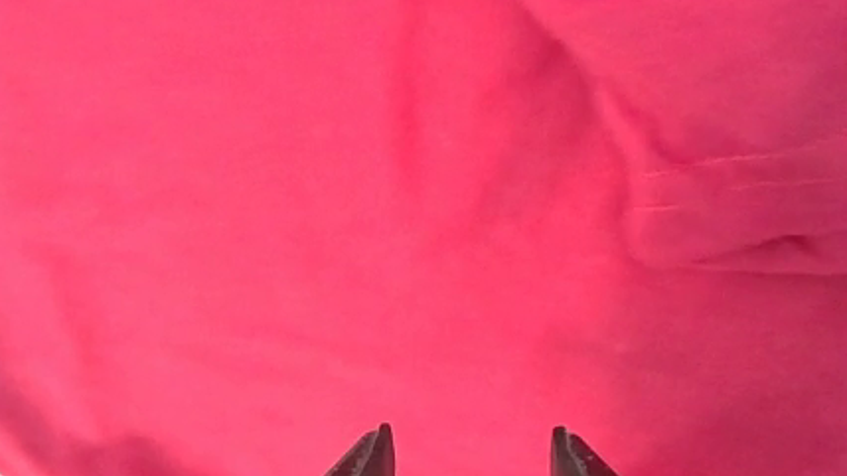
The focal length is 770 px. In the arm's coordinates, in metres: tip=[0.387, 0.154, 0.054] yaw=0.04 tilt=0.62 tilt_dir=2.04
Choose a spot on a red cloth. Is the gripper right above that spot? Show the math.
Red cloth: at (713, 168)
Going straight down, the gripper lands at: (522, 376)
Offset right in the picture ≈ 0.040 m
Offset up in the picture ≈ 0.051 m
Picture right, in the arm's axes = (cos(yaw), sin(yaw)) = (cos(0.04), sin(0.04)) = (0.999, 0.040)
Picture up, in the arm's axes = (-sin(yaw), cos(yaw)) = (-0.040, 0.999)
Move = offset right * picture right + offset up * picture up = 0.040 * (0.999, 0.040) + 0.051 * (-0.040, 0.999) = (0.038, 0.053) m
New position = tip + move = (0.387, 0.154) + (0.038, 0.053) = (0.425, 0.207) m
Distance to move = sqrt(0.038^2 + 0.053^2) = 0.065 m
Lined up (within 0.02 m)? 0.065 >= 0.02, so no
